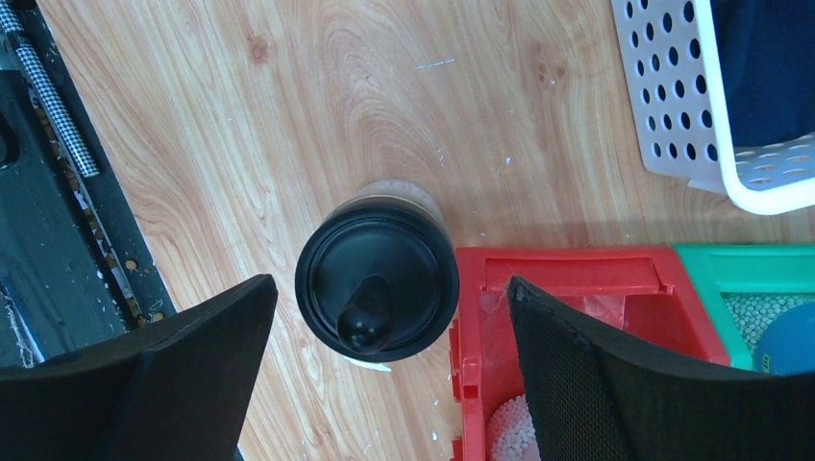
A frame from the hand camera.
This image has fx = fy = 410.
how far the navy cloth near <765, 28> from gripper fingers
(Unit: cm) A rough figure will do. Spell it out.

twenty centimetres

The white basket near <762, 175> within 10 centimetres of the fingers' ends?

nope

